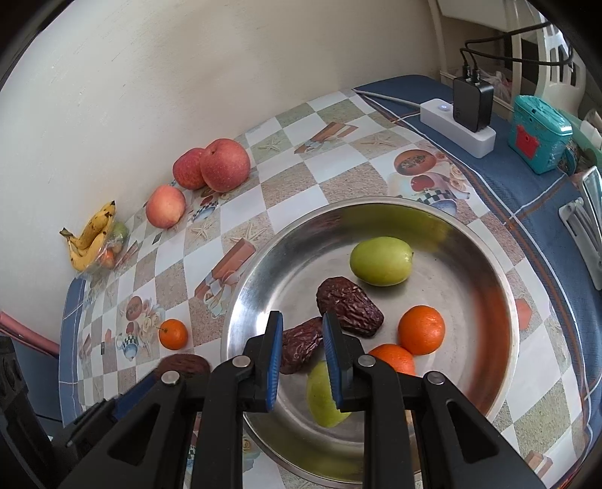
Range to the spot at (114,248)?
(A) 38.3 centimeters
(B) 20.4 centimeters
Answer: (A)
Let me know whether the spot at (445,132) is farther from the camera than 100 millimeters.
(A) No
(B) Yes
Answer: (B)
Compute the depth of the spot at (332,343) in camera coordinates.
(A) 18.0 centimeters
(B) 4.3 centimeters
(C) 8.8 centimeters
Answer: (C)
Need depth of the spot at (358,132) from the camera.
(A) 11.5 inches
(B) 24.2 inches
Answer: (A)
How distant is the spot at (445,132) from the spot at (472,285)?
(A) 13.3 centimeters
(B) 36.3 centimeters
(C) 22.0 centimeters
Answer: (C)
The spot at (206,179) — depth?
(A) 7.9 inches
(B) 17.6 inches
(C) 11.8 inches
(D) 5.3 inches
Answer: (C)
